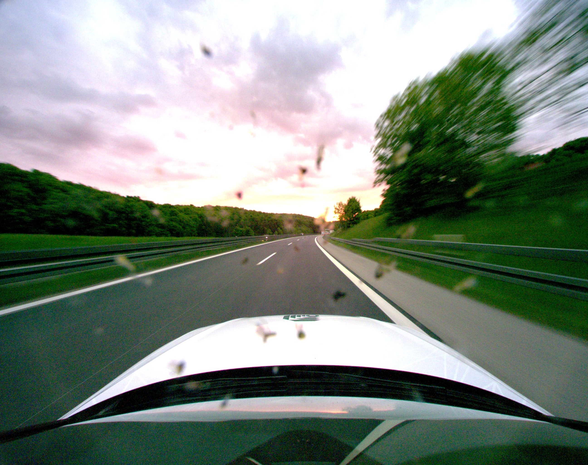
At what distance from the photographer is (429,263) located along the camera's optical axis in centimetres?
717

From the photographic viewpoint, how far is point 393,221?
23653 millimetres

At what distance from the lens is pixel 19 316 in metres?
4.15

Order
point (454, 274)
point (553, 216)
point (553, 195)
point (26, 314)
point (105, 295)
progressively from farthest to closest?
1. point (553, 195)
2. point (553, 216)
3. point (454, 274)
4. point (105, 295)
5. point (26, 314)

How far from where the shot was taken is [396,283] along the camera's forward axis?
21.5 feet

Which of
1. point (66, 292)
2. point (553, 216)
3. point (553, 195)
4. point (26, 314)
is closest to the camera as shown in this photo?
point (26, 314)

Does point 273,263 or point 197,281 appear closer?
point 197,281

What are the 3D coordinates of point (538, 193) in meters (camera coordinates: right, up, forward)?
(12.37, 1.93, 11.32)

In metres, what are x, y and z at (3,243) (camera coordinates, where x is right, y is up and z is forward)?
(-25.01, -1.06, 18.67)

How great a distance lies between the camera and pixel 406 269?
846cm

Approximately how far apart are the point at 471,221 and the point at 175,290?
14670mm

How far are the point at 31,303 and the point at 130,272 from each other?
383cm

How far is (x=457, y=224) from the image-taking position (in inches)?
546

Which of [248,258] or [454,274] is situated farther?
[248,258]

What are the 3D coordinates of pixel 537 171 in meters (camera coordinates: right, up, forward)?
(16.71, 4.11, 15.34)

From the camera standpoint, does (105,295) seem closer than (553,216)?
Yes

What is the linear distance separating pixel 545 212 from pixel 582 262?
836cm

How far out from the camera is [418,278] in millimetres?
7204

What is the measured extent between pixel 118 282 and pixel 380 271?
29.6ft

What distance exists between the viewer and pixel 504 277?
14.9ft

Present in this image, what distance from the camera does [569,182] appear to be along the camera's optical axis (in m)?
11.1

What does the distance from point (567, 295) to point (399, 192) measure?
759 inches

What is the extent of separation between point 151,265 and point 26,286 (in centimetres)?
450
